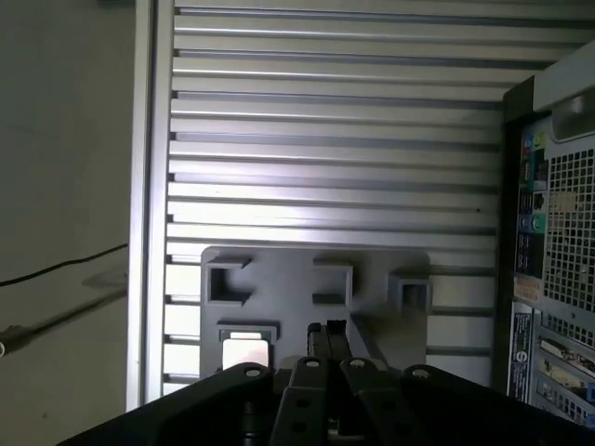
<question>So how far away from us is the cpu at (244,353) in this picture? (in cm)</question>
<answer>34 cm</answer>
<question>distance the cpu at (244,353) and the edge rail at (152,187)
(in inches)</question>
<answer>7 in</answer>
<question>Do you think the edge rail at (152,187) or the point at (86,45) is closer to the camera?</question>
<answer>the edge rail at (152,187)</answer>
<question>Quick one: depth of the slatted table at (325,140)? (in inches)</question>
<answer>14 in</answer>
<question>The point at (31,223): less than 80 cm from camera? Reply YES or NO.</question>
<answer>NO</answer>
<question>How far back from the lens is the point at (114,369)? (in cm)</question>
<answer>119 cm</answer>
